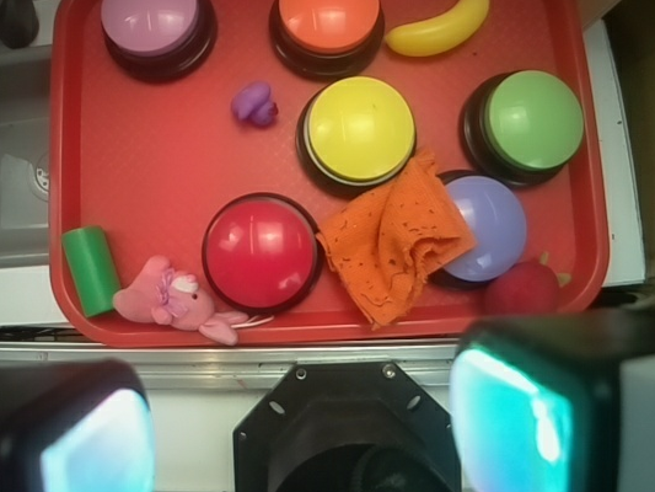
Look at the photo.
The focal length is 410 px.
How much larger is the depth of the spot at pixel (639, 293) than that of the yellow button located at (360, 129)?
~2.0 inches.
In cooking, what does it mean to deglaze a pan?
It means adding liquid to a hot pan to loosen the browned bits stuck to the bottom.
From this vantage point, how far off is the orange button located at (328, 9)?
~10.8 inches.
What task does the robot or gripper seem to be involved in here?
It seems to be positioned over a tray of assorted objects, perhaps to press or pick up one of them.
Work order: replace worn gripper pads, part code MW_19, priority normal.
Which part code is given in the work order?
The part code is MW_19.
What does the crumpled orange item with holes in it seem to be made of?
Soft cloth or fabric
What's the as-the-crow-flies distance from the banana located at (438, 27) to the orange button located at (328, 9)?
~3.2 inches.
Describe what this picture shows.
A gripper is above a red tray holding round coloured buttons, a toy banana, a crumpled orange cloth, a green cylinder, a pink plush toy and other small items.
